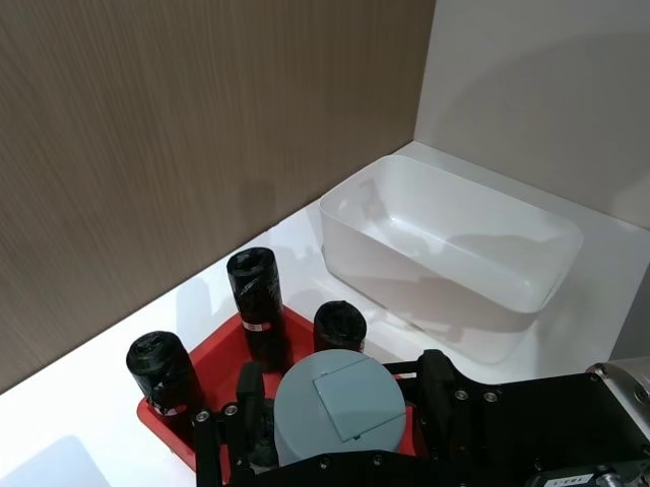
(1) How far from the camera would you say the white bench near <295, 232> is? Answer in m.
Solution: 0.661 m.
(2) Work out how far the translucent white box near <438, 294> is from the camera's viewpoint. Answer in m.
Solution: 0.450 m.
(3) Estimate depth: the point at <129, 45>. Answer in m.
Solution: 0.384 m.
